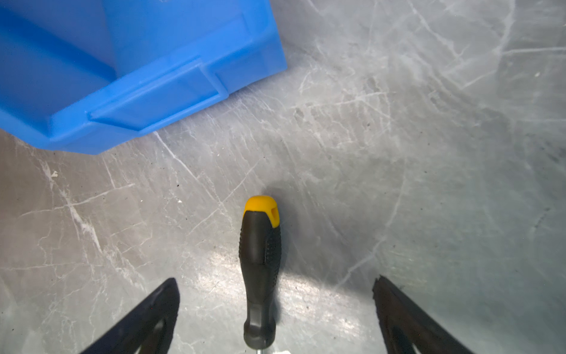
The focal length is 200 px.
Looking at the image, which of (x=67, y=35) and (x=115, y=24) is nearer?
(x=67, y=35)

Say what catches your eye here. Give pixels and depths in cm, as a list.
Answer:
- bin [181,76]: 10.5 cm
- screwdriver [259,263]: 11.9 cm

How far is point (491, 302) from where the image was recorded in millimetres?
120

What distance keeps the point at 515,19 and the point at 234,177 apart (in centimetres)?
19.7

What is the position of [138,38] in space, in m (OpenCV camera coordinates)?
(-0.125, -0.113, 0.169)

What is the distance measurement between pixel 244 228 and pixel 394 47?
0.146 meters

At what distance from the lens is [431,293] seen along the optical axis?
0.125m

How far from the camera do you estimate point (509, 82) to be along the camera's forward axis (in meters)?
0.122

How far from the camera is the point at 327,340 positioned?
13.5cm

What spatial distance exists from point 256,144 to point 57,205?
197 mm

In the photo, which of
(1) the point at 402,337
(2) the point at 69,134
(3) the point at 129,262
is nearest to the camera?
(1) the point at 402,337

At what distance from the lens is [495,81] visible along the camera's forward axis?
123mm

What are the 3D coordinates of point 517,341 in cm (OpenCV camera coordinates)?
(12.9, 8.5, 11.7)

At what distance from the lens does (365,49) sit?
136mm

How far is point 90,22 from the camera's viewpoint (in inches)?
6.27

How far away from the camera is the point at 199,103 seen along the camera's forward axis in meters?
0.134

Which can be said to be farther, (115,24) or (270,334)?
(115,24)

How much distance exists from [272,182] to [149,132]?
96 millimetres
